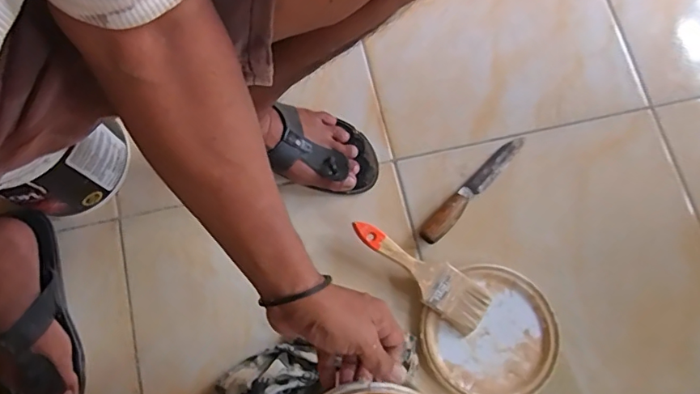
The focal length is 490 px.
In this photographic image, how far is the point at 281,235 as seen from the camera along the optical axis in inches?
15.10

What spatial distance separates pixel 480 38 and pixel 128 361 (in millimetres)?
701

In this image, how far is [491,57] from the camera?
0.78 metres

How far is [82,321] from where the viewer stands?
0.66 m

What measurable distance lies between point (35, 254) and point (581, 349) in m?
0.71

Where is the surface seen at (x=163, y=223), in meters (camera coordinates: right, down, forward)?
(-0.264, 0.038, 0.675)

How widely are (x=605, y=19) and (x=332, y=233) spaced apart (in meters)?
0.56

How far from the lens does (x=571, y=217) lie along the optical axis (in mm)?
718

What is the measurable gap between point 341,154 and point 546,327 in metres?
0.36

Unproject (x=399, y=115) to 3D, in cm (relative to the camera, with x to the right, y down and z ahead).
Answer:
(7.3, -12.2, 73.6)

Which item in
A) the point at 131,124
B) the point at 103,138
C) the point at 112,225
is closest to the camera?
the point at 131,124

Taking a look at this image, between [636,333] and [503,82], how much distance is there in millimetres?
398

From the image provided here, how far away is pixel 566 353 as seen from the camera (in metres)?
0.67

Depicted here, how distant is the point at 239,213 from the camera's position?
0.36 metres

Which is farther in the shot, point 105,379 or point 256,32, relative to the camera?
point 105,379

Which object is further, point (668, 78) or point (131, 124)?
point (668, 78)

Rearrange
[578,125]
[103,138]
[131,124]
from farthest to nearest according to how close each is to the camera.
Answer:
[578,125]
[103,138]
[131,124]

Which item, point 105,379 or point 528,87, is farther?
point 528,87

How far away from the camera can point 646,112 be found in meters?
0.77

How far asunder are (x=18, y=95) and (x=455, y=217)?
52.6cm

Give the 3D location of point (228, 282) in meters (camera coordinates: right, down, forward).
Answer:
(-0.167, 0.118, 0.662)

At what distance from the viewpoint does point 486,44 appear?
0.79 m

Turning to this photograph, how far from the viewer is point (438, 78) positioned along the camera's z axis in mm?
756
